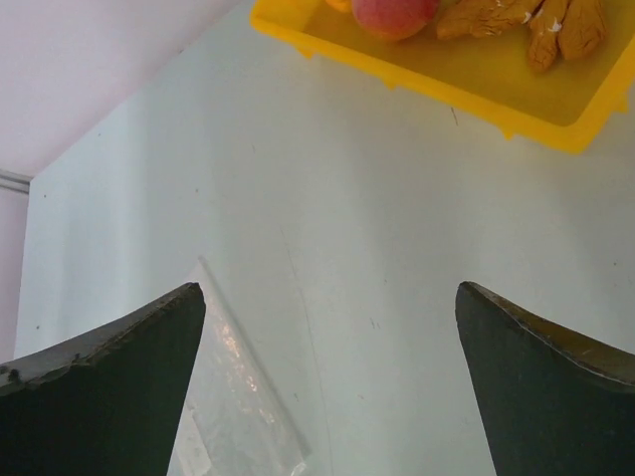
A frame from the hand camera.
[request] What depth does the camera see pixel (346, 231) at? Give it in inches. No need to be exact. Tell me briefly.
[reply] It's roughly 16 inches from the lens.
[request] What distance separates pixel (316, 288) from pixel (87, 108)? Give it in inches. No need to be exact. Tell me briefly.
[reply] Approximately 23 inches.
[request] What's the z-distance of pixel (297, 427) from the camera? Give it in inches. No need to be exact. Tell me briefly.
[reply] 16 inches or so.
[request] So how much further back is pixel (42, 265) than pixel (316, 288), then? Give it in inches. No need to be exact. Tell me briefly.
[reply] 15 inches more distance.
